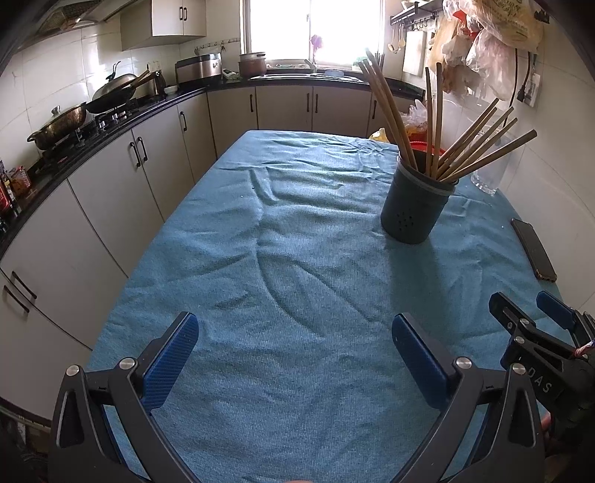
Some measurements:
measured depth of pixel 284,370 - 17 centimetres
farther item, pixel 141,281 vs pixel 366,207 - pixel 366,207
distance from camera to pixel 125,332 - 18 centimetres
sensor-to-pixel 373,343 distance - 19 centimetres
